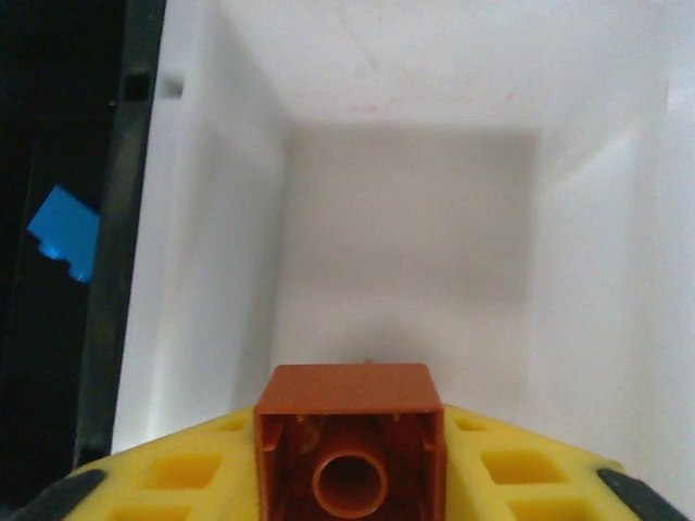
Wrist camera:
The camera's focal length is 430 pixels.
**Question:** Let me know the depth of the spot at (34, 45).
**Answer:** 12.9cm.

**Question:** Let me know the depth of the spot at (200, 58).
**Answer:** 10.1cm.

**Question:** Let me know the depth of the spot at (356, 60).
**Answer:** 12.5cm.

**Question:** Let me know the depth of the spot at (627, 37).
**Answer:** 9.4cm.

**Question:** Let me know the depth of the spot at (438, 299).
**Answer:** 16.2cm.

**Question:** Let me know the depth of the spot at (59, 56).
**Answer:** 13.4cm.

